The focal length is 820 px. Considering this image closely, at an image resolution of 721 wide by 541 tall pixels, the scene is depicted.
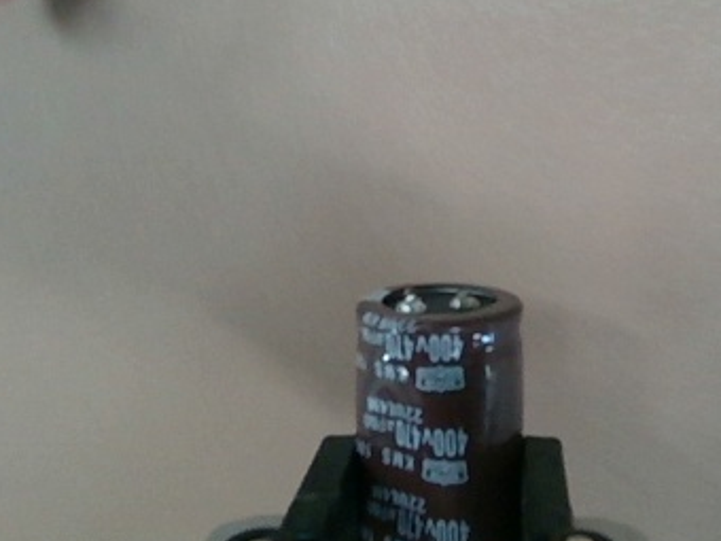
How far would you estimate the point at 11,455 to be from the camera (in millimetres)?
258

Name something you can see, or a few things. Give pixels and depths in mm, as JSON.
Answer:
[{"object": "electrolytic capacitor", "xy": [435, 491], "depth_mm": 144}]

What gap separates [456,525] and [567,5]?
115mm

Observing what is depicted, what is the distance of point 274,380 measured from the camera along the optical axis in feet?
0.748

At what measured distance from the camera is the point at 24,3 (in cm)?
22.0

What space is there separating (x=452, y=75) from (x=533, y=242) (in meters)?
0.045

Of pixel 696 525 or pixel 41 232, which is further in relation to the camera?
pixel 41 232

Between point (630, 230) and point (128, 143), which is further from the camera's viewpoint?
point (128, 143)

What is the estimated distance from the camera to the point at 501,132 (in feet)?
0.635

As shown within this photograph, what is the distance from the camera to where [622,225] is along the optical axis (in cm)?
19.1

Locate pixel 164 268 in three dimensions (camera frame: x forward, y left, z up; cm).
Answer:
(22.9, 5.1, 0.1)

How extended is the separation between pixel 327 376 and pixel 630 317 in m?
0.081

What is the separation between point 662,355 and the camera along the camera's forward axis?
19.7 centimetres

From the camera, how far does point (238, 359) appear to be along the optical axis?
0.753 ft

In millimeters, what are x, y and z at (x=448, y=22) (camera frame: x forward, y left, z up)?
(191, -21, 59)

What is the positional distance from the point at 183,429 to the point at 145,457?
0.015 meters

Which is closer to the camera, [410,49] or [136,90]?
[410,49]

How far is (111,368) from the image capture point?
0.241 metres
